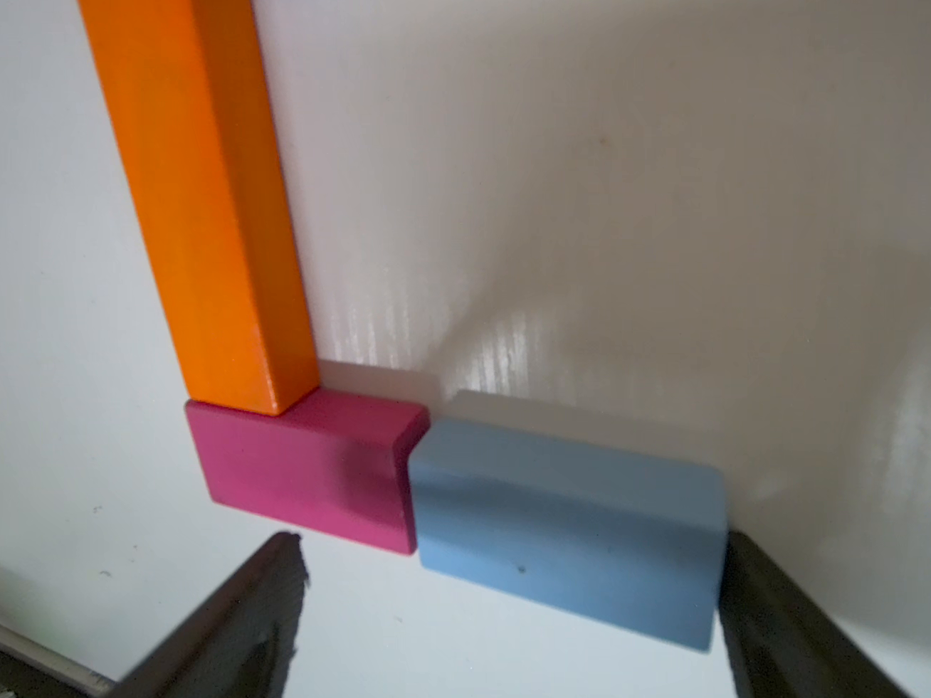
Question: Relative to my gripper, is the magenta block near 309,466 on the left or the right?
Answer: Left

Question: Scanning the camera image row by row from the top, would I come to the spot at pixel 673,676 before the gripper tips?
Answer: No

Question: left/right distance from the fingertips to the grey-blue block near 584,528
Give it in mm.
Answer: 15 mm right

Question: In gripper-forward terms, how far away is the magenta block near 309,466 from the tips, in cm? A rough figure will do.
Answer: Roughly 2 cm

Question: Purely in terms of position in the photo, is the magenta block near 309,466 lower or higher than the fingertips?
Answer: Higher

